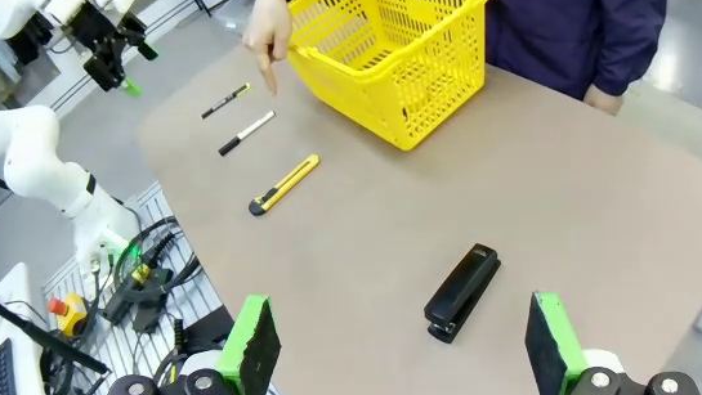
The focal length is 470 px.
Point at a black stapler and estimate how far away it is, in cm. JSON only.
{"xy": [451, 305], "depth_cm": 49.2}
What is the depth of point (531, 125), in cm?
68.6
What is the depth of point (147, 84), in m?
3.34
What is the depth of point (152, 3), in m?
3.75
